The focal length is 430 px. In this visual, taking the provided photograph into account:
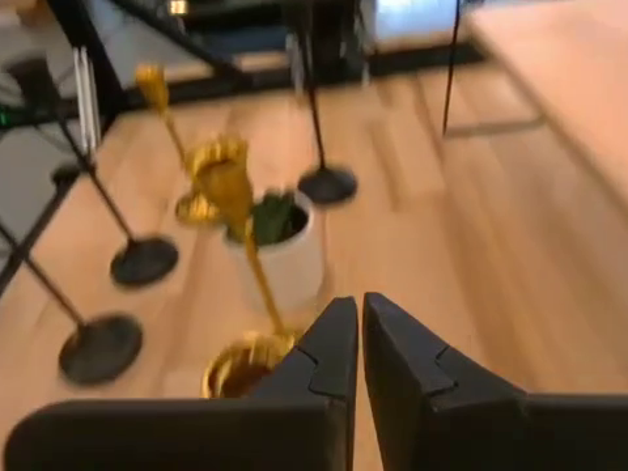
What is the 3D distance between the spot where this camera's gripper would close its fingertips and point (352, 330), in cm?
2.8

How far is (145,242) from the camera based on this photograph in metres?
0.433

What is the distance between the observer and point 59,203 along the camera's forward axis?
0.534 m

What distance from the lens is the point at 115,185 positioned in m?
0.546

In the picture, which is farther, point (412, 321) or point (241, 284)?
point (241, 284)

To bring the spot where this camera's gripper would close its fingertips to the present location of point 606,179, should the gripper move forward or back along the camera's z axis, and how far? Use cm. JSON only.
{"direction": "forward", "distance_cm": 10.7}

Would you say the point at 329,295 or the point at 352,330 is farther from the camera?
the point at 329,295

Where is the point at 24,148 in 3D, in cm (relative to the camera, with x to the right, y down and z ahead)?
(-45.5, -13.7, 66.6)

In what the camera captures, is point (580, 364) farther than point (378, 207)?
No

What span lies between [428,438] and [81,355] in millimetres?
359

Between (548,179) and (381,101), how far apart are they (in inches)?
10.48

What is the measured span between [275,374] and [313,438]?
0.030 meters

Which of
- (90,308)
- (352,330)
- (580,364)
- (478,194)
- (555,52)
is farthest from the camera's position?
(478,194)

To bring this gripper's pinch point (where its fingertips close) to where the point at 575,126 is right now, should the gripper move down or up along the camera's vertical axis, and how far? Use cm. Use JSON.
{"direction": "up", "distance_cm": 8.5}

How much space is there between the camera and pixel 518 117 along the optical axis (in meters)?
0.535

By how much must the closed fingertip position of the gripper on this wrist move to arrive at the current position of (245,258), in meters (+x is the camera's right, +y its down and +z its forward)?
(-0.065, -0.001, 0.217)

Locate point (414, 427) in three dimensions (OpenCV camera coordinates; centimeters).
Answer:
(1.6, 3.2, 6.9)

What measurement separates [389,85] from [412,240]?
0.339 m

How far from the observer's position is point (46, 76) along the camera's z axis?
12.04 inches

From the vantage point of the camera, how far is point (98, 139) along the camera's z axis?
2.092 ft

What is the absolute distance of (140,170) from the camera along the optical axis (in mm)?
565

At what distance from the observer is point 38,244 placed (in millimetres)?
480

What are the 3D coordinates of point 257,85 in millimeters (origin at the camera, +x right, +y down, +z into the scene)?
(-91, -240, 679)

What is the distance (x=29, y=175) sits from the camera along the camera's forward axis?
23.67 inches

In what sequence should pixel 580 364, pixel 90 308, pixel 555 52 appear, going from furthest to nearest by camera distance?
pixel 90 308
pixel 555 52
pixel 580 364

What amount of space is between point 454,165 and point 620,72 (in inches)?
7.79

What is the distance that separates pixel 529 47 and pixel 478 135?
0.181 meters
